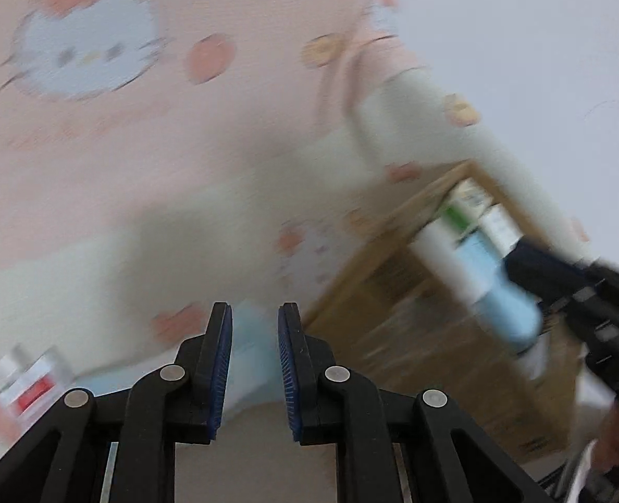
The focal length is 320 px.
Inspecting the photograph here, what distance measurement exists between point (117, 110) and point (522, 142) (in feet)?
1.892

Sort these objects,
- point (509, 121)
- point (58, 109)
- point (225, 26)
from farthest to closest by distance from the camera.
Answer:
point (509, 121), point (225, 26), point (58, 109)

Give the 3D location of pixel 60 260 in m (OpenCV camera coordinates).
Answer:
(-0.260, 0.013, 0.263)

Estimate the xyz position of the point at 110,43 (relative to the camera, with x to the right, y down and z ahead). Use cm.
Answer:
(-21.4, -23.3, 24.8)

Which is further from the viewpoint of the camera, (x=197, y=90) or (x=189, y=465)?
(x=197, y=90)

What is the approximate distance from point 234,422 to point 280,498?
0.089 metres

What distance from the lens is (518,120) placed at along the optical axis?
41.5 cm

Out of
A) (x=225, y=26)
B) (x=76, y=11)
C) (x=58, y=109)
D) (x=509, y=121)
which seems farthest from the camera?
(x=509, y=121)

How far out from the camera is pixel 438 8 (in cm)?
43.0

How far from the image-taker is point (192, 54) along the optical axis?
340mm

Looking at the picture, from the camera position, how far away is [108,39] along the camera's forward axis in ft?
0.797

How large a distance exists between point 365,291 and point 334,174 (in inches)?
13.20

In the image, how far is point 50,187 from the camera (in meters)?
0.265

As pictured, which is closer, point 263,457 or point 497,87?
point 263,457

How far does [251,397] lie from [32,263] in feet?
0.882

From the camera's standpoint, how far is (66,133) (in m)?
0.261

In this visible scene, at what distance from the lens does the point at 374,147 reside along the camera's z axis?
51.7cm

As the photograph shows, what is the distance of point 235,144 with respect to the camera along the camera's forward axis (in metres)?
0.459

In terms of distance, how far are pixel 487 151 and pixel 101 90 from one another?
1.686 feet

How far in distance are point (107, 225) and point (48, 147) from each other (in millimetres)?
118

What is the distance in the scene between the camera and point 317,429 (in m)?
0.071

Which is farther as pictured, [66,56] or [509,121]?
[509,121]

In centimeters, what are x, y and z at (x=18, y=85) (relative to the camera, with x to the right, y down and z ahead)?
(-28.7, -16.8, 18.7)
